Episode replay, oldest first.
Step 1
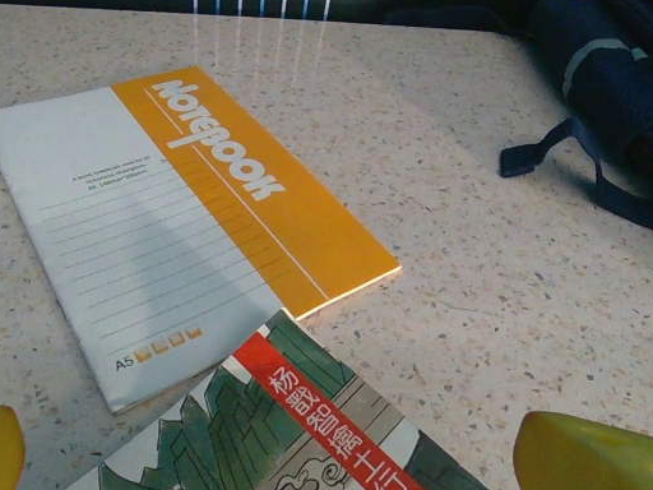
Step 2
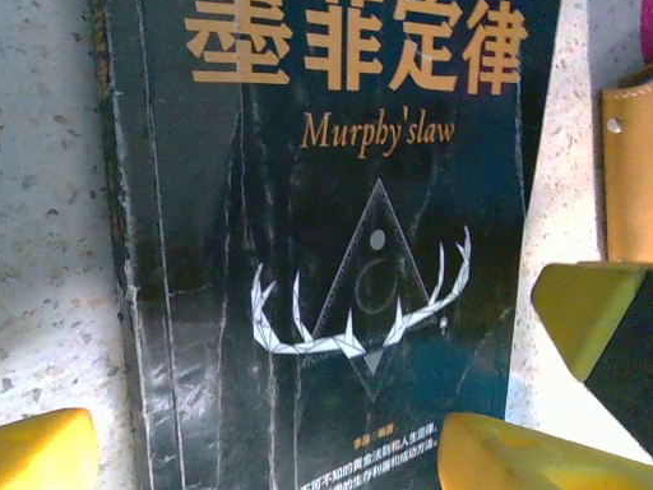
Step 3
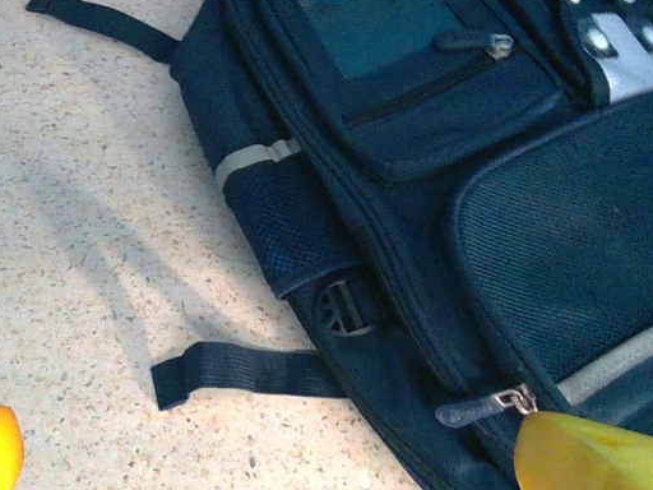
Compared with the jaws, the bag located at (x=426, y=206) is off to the right.
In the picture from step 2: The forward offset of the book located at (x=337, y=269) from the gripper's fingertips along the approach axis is 55 mm.
